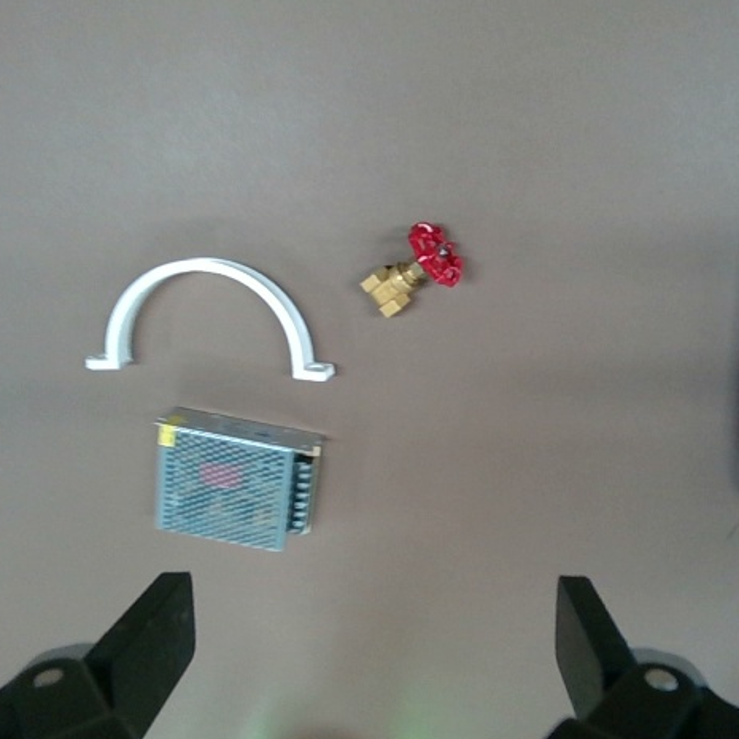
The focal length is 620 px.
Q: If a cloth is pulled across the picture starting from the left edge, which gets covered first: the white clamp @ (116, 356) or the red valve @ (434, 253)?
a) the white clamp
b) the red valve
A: a) the white clamp
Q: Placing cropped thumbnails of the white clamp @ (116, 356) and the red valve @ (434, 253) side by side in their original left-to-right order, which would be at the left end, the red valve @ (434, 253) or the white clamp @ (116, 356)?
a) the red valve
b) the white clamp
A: b) the white clamp
